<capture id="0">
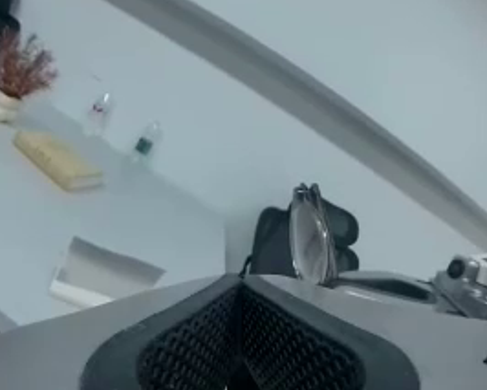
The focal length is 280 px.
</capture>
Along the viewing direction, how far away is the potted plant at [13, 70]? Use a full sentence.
The estimated depth of the potted plant at [13, 70] from the camera is 55.5 cm.
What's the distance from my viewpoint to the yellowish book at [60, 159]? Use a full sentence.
Seen from the camera, the yellowish book at [60, 159] lies at a depth of 61.1 cm.
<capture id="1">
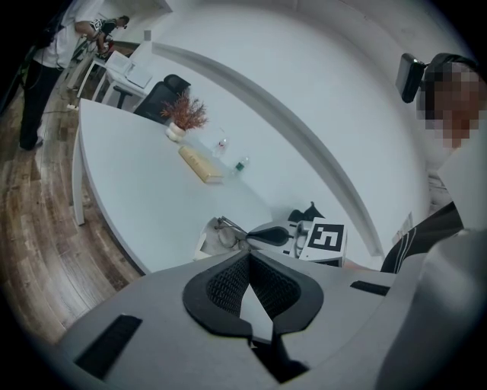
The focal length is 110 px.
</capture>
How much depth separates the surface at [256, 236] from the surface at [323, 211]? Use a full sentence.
With the surface at [256, 236] set to zero depth, the surface at [323, 211] sits at 80.5 cm.
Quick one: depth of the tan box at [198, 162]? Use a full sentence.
The camera sees the tan box at [198, 162] at a depth of 47.0 cm.
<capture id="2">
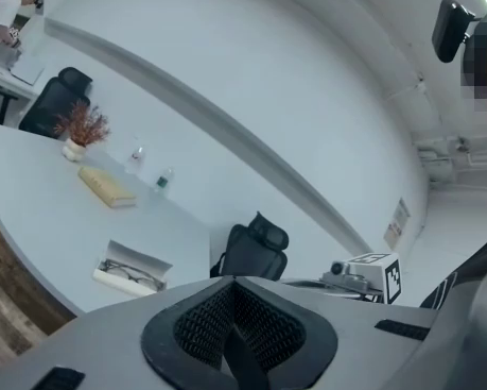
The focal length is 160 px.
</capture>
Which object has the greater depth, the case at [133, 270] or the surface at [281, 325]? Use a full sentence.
Checking the case at [133, 270] against the surface at [281, 325], the farther from the camera turns out to be the case at [133, 270].
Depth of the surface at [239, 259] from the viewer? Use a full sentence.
Relative to the camera, the surface at [239, 259] sits at a depth of 95.6 cm.
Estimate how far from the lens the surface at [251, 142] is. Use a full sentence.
From the look of it, the surface at [251, 142] is 119.9 cm from the camera.
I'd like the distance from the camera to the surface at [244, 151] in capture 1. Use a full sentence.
The distance between the lens and the surface at [244, 151] in capture 1 is 103.2 cm.
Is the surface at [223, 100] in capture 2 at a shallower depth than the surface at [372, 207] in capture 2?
Yes.
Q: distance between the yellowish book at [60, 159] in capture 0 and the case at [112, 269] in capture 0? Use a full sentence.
The actual distance between the yellowish book at [60, 159] in capture 0 and the case at [112, 269] in capture 0 is close to 36.2 cm.
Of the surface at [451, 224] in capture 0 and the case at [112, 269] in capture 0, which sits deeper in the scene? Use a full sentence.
Comparing how far the surface at [451, 224] in capture 0 and the case at [112, 269] in capture 0 are from the camera, the farther is the surface at [451, 224] in capture 0.
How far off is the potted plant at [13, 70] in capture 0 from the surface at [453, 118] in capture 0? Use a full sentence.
The Euclidean distance from the surface at [453, 118] in capture 0 to the potted plant at [13, 70] in capture 0 measures 178.1 cm.
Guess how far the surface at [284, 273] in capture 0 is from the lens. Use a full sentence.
The distance between the camera and the surface at [284, 273] in capture 0 comes out to 105.9 cm.
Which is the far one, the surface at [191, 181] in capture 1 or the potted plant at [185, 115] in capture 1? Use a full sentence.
Out of the surface at [191, 181] in capture 1 and the potted plant at [185, 115] in capture 1, the one further from the camera is the potted plant at [185, 115] in capture 1.
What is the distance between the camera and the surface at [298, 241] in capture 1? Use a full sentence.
The estimated depth of the surface at [298, 241] in capture 1 from the camera is 19.0 cm.
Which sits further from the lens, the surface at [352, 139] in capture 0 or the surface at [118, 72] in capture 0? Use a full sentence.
For the surface at [118, 72] in capture 0 versus the surface at [352, 139] in capture 0, the deeper object is the surface at [352, 139] in capture 0.
